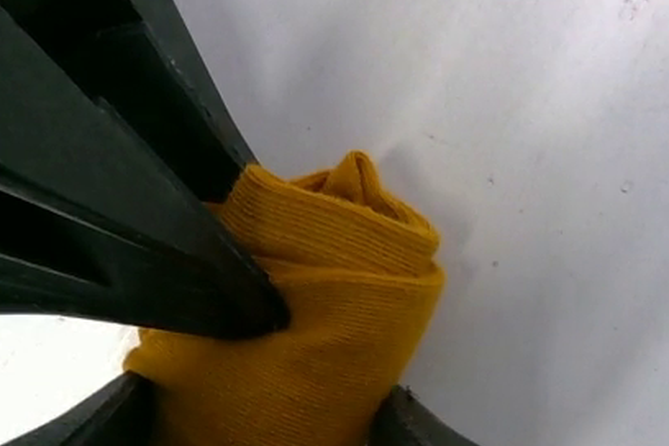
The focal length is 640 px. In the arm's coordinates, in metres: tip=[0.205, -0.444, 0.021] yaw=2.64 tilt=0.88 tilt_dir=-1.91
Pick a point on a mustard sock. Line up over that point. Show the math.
Mustard sock: pixel (263, 420)
Going straight down, the gripper lands at: (259, 386)
Offset right in the image ≈ 0.007 m
Offset up in the image ≈ -0.003 m
Image right, in the arm's axes = (cos(yaw), sin(yaw)) = (cos(2.64), sin(2.64)) = (-0.877, 0.481)
Image up, in the arm's axes = (-sin(yaw), cos(yaw)) = (-0.481, -0.877)
Move = offset right · image right + offset up · image up = 0.007 · (-0.877, 0.481) + (-0.003) · (-0.481, -0.877) = (-0.005, 0.006) m
Target = tip + move = (0.205, -0.444) + (-0.005, 0.006) = (0.200, -0.438) m
Distance to move = √((-0.005)² + 0.006²) = 0.008 m
Already lined up (within 0.02 m)? 0.008 < 0.02, so yes
